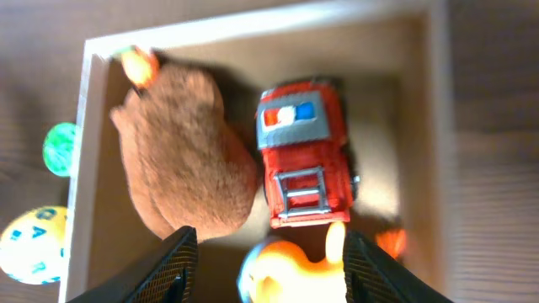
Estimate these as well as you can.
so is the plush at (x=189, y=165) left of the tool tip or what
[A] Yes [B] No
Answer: A
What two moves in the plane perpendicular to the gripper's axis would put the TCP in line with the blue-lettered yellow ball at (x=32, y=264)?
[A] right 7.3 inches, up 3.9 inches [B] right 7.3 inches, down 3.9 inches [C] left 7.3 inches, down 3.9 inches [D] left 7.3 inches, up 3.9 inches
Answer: C
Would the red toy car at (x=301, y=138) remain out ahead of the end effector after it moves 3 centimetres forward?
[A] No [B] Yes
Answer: B
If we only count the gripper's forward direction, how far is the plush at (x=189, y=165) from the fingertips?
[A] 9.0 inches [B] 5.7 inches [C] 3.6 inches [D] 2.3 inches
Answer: D
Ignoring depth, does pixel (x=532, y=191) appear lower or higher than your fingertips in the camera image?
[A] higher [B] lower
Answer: A
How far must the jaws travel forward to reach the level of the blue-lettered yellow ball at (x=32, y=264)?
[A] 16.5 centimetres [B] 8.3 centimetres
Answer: B
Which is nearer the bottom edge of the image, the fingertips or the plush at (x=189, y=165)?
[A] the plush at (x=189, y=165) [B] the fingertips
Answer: B
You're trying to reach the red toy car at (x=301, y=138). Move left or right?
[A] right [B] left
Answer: A
